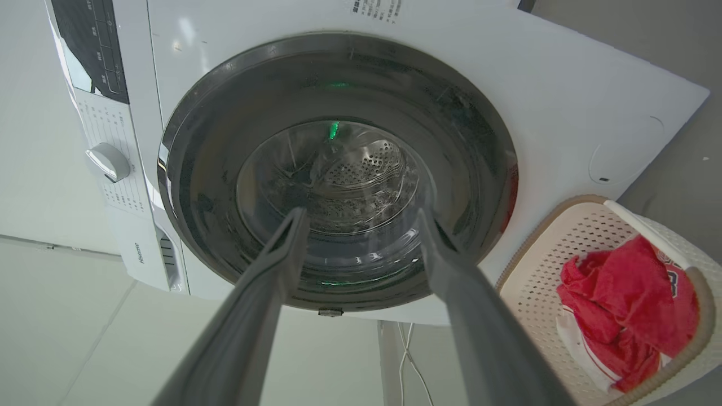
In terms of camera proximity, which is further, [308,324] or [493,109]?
[308,324]

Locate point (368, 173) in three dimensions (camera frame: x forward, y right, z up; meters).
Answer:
(0.460, 0.016, 0.044)

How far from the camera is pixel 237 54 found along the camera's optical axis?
0.30 m

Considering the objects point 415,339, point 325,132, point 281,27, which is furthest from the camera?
point 415,339

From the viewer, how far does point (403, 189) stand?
462 millimetres

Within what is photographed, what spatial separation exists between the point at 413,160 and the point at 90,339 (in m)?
1.37

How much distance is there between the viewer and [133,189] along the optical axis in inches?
16.54

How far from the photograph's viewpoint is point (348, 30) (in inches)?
11.79

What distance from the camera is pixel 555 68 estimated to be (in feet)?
1.10

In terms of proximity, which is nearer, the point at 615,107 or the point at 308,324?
the point at 615,107

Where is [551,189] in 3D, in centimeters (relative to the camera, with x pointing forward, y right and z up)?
(43.7, 30.7, 1.8)

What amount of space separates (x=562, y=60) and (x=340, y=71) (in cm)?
27.4

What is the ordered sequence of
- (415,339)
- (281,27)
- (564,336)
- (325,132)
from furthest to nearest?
(415,339), (564,336), (325,132), (281,27)

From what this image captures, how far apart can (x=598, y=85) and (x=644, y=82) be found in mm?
69

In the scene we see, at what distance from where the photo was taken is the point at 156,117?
0.36 meters

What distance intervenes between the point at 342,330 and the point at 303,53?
1445 millimetres

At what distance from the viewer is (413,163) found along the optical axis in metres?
0.40

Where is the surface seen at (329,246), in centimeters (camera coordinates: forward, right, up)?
(53.5, -5.6, -8.7)

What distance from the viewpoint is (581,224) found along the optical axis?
43.6cm

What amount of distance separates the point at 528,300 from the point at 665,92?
40.3cm

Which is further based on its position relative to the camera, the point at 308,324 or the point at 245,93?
the point at 308,324

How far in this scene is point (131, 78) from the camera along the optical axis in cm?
33.7

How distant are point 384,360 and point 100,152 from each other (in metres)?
1.45
